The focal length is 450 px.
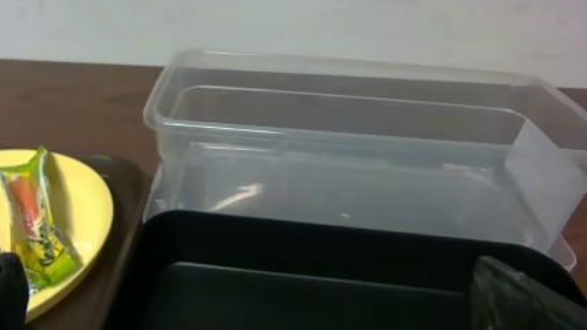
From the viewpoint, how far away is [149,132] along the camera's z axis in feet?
1.483

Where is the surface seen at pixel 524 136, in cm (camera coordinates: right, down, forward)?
(19.8, -2.5, 40.9)

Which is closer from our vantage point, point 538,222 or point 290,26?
point 538,222

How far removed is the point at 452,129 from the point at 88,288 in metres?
0.336

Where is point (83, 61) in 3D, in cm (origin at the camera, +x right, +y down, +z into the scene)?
(-28.9, -14.2, 57.7)

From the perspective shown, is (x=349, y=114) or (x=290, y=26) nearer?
(x=349, y=114)

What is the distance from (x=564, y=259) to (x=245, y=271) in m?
0.236

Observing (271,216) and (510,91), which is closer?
(271,216)

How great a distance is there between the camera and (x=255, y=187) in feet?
1.077

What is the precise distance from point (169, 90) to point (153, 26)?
0.285 metres

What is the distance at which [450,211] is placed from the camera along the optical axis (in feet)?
1.114

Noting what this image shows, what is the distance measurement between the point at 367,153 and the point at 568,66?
19.83 inches

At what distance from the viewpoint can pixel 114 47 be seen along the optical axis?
572mm

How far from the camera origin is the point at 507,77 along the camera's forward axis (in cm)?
40.8

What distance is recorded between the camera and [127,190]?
0.368 metres

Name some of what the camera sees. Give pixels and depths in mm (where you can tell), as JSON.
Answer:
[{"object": "wrapper", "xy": [30, 228], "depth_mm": 308}, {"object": "plate", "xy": [80, 202], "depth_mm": 336}, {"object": "tub", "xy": [382, 134]}]

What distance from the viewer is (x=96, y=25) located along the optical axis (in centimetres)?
55.2

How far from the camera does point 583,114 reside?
0.345m
